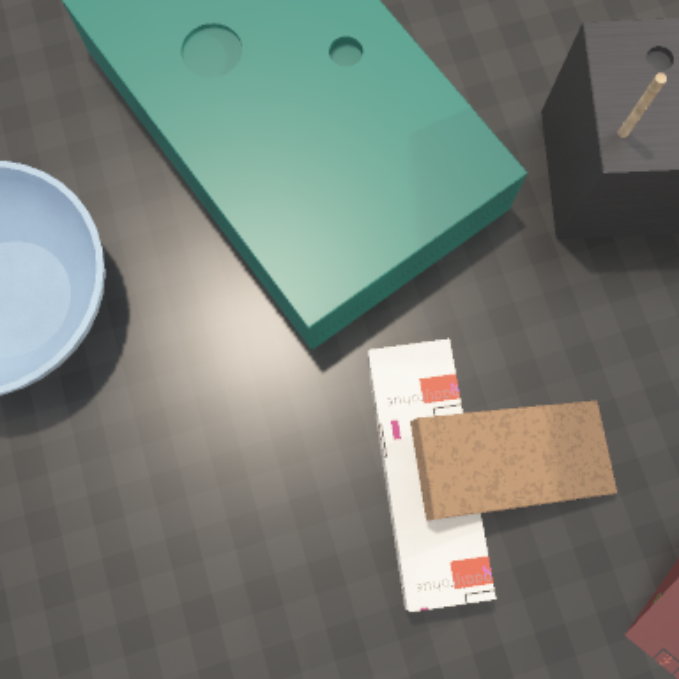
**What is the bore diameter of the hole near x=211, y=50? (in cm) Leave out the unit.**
2.8

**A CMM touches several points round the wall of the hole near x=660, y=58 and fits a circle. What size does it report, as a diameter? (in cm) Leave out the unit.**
1.2

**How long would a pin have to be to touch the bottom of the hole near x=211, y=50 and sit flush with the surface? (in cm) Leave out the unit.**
0.3

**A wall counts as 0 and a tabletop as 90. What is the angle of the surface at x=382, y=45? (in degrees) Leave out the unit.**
90

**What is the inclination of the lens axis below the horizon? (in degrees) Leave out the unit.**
76

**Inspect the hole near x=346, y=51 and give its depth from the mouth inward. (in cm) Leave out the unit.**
0.6

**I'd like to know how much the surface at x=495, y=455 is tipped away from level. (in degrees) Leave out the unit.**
18

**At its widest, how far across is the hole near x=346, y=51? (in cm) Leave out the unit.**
1.6

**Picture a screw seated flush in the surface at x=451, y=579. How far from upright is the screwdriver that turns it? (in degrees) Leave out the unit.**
0

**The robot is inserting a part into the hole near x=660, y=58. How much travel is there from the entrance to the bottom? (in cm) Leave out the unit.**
0.3

